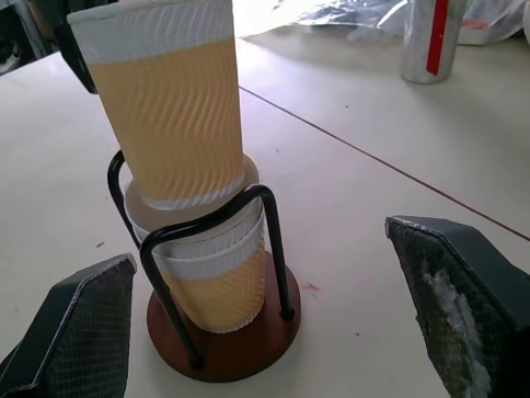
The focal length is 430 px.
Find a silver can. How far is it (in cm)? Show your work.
Pixel: (430, 24)
Edges: (405, 21), (460, 27)
Apparent size = √((460 - 405)² + (27 - 21)²) = 55 px
Physical size ≈ 5.1 cm
Depth = focal length × physical size / apparent size = 430 × 5.1 / 55 = 39.9 cm
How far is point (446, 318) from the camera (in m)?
0.07
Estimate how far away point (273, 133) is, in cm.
42.3
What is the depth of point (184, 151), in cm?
17.6
